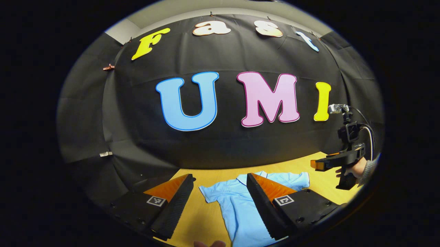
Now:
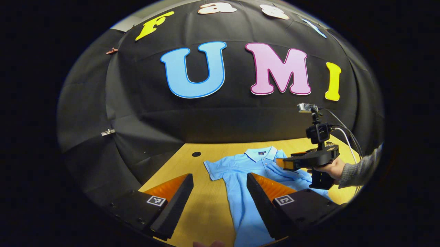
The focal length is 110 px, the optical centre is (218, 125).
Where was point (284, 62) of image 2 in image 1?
[273, 91]
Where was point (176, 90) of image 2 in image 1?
[171, 122]
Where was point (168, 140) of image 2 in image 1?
[164, 165]
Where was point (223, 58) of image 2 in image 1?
[215, 90]
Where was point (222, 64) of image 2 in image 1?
[214, 97]
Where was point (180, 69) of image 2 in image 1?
[174, 100]
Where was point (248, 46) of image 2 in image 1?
[239, 76]
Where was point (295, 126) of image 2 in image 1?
[284, 151]
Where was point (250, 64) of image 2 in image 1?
[241, 96]
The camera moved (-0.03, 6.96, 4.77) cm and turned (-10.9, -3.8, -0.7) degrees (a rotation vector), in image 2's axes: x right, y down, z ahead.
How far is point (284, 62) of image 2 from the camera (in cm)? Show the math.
In image 1: (273, 91)
Lens distortion: too large to triangulate
Depth ≈ 38.8 cm
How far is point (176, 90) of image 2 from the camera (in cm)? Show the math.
In image 1: (171, 122)
Lens distortion: too large to triangulate
Depth ≈ 50.1 cm
